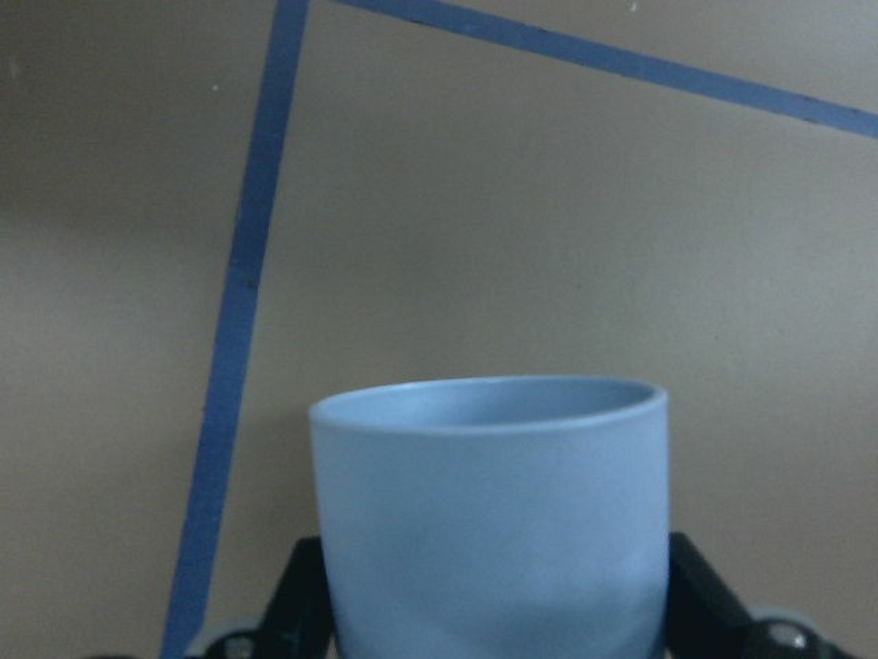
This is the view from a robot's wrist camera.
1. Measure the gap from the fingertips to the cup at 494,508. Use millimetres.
The cup at 494,508 sits 49mm from the gripper's fingertips.
